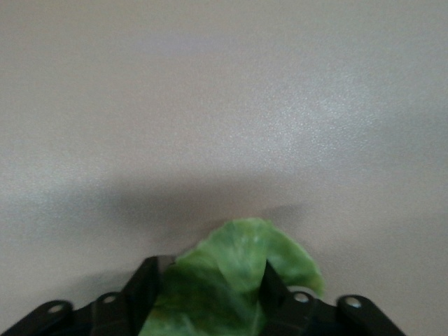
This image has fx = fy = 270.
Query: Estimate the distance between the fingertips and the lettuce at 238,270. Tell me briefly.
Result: I'd put it at 40 mm.
